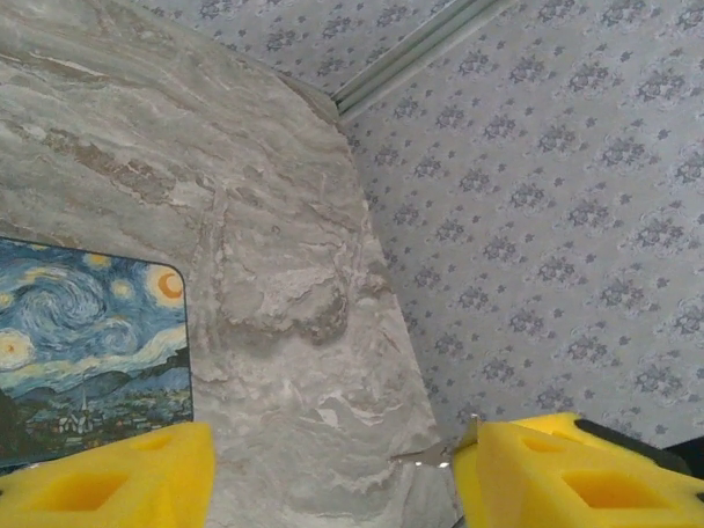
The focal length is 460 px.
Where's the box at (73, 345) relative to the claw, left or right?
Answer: left
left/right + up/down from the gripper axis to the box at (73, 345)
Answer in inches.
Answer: 6.6 in to the left, 3.4 in down
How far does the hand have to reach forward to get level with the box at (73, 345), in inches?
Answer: 6.3 in
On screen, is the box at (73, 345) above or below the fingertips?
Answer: above
